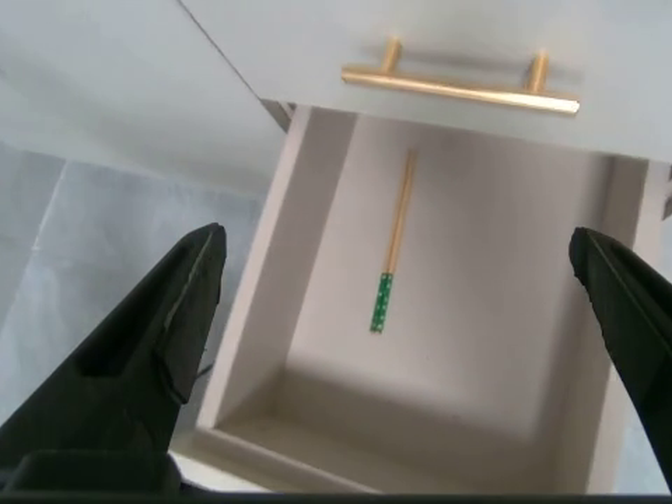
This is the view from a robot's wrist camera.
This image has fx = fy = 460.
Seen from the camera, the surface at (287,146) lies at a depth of 46.6 centimeters.
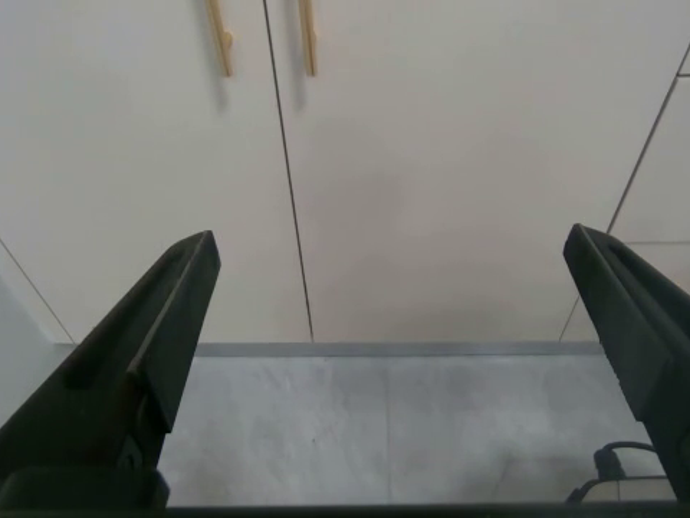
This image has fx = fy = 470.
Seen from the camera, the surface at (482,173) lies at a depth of 53.3 centimeters.
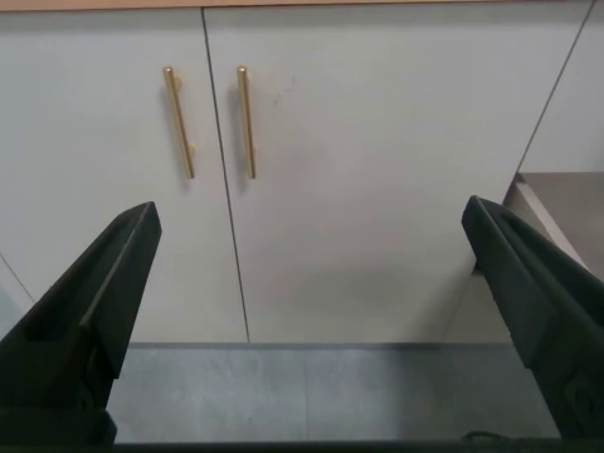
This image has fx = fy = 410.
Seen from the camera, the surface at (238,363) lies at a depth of 90.0 centimeters.
